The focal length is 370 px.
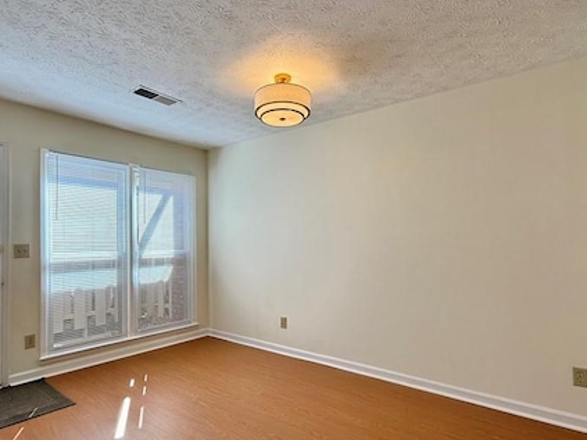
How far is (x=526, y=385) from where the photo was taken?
2.67 meters

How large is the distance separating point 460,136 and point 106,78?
2.70 m

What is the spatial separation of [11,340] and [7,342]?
0.04m

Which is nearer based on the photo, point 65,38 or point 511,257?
point 65,38

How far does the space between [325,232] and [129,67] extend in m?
2.23

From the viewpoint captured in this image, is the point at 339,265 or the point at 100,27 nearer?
the point at 100,27

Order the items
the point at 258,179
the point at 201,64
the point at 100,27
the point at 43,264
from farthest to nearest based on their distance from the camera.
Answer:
the point at 258,179
the point at 43,264
the point at 201,64
the point at 100,27

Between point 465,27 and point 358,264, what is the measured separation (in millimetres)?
2010

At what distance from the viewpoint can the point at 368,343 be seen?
134 inches

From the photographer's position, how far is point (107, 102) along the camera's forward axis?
3053 mm

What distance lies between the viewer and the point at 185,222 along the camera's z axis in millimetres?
4476

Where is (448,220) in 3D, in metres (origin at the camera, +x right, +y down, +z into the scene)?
(1.22, 0.01, 3.06)

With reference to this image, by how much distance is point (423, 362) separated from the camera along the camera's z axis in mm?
3104

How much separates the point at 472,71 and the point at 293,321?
272 centimetres

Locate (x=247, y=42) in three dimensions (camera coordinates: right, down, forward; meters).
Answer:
(-0.28, -1.04, 2.22)

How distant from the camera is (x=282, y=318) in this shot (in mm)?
3998

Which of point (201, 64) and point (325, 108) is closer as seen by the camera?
point (201, 64)

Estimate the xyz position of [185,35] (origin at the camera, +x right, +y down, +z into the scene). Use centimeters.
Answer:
(-63, -105, 213)

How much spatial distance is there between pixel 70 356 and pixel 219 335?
1.74 meters

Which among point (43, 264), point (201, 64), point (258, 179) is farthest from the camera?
point (258, 179)

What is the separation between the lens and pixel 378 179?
343cm

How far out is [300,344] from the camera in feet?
12.6

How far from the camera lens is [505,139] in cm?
285
